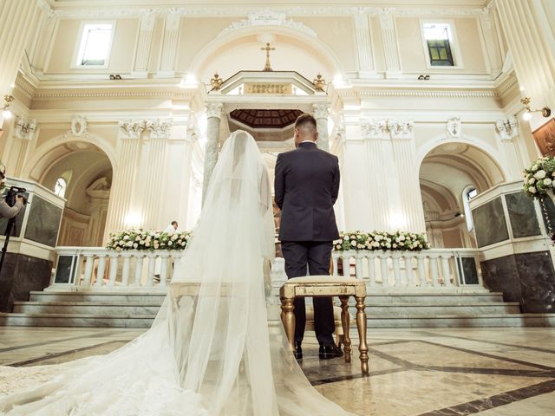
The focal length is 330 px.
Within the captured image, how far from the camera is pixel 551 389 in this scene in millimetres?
1756

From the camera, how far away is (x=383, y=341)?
3879mm

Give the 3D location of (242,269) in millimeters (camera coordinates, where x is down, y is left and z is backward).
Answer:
(344, 198, -1866)

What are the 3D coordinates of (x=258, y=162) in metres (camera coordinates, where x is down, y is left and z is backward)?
(-0.33, 0.13, -2.39)

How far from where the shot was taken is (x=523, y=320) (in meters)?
5.45

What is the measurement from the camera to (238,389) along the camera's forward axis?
1491mm

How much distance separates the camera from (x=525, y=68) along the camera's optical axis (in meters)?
7.53

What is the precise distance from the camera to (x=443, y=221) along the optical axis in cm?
1875

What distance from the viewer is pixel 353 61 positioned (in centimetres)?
1313

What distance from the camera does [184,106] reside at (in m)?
12.4

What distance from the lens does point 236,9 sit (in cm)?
1385

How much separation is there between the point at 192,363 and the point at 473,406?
1.36 meters

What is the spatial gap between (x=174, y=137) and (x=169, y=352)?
1102 centimetres

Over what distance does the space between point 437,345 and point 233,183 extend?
2767mm

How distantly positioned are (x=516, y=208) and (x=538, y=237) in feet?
2.17

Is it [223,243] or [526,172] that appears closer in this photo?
[223,243]

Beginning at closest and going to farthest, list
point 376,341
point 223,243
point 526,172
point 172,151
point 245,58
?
point 223,243
point 376,341
point 526,172
point 172,151
point 245,58

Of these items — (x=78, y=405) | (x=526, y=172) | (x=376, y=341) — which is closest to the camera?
(x=78, y=405)

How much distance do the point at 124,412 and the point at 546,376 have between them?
2.37 metres

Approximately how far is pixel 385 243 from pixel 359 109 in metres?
6.51

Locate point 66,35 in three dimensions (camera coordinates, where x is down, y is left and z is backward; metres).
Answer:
(-7.01, 8.60, -13.52)

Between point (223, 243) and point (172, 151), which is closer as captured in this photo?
point (223, 243)

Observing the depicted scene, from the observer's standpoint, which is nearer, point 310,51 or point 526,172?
point 526,172
